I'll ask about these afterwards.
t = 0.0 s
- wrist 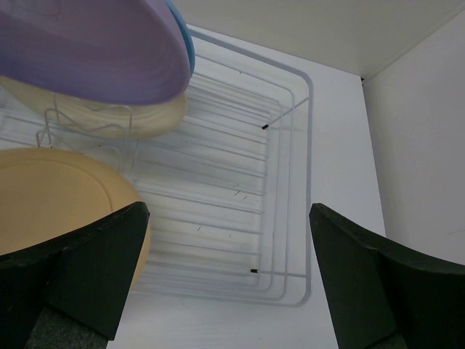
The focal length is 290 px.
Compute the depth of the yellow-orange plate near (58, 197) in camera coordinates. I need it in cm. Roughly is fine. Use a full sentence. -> In this image, the depth of the yellow-orange plate near (58, 197) is roughly 25 centimetres.
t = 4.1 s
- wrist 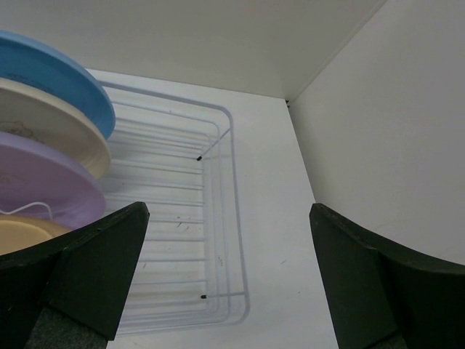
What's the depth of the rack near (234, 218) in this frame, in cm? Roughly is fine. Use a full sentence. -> The camera depth at the rack near (234, 218) is 50 centimetres.
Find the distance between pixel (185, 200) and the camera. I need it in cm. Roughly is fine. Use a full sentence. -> Pixel (185, 200) sits 48 centimetres from the camera.
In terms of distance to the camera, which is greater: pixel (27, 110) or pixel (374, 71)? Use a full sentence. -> Of pixel (27, 110) and pixel (374, 71), the one with the larger depth is pixel (374, 71).
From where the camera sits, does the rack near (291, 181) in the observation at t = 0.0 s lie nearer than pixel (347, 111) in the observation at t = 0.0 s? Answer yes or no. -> yes
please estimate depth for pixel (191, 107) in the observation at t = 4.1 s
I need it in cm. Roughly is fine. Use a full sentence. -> Looking through the camera, pixel (191, 107) in the observation at t = 4.1 s is about 57 centimetres away.
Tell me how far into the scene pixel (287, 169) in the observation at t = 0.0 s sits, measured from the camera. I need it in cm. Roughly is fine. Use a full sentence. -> From the look of it, pixel (287, 169) in the observation at t = 0.0 s is 48 centimetres from the camera.
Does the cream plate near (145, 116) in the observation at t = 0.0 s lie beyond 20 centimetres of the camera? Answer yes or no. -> yes
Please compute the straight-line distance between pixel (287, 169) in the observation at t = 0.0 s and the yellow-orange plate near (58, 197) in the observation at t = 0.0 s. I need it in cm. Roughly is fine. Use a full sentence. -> The 3D distance between pixel (287, 169) in the observation at t = 0.0 s and the yellow-orange plate near (58, 197) in the observation at t = 0.0 s comes to 34 centimetres.
